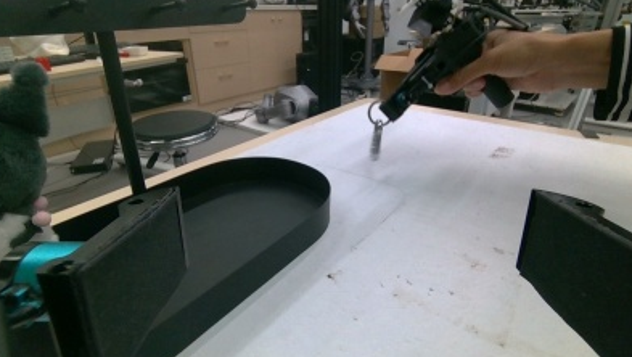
closest to lens, pixel (x=137, y=237) or pixel (x=364, y=18): pixel (x=137, y=237)
farther from lens, pixel (x=182, y=73) or pixel (x=279, y=39): pixel (x=279, y=39)
pixel (x=597, y=81) camera distance: 33 cm
measured depth of pixel (x=179, y=163): 134 cm
pixel (x=602, y=97) range from camera: 33 cm
